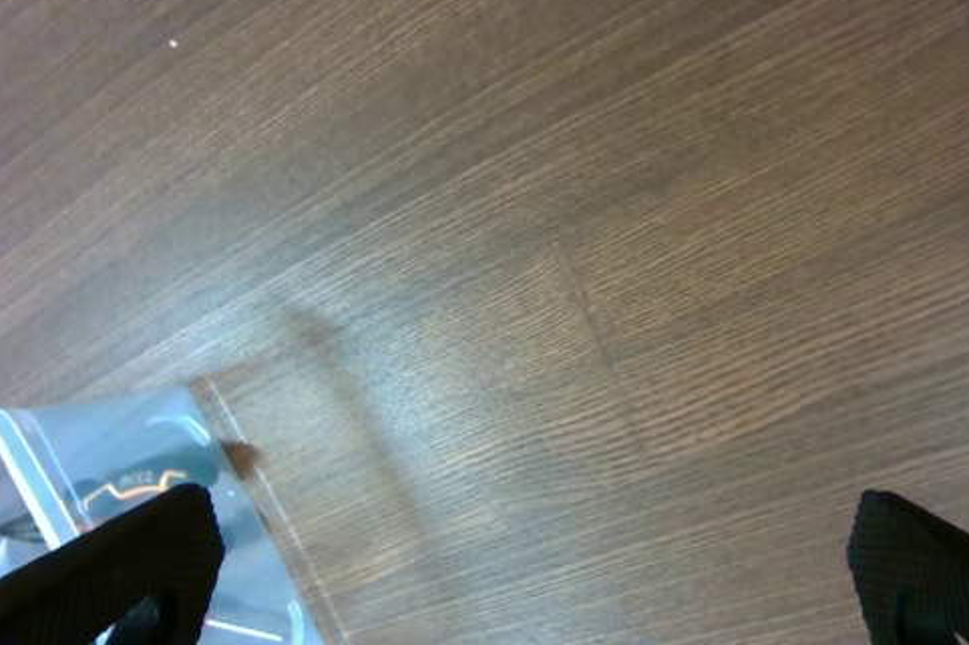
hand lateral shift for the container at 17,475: Left: 19cm.
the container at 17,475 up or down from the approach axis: Down.
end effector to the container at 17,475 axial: 11cm.
